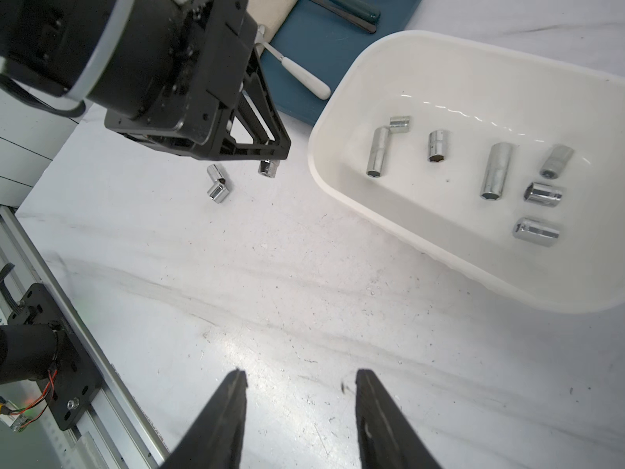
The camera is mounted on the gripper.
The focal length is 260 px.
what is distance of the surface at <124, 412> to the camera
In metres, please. 0.297 metres.
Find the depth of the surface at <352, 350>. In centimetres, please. 25.4 centimetres.
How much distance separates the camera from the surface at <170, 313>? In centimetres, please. 31.5 centimetres.
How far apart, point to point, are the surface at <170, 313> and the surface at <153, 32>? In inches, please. 11.5 inches.
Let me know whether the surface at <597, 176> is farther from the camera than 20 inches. No.
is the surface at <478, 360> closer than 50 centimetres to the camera Yes.
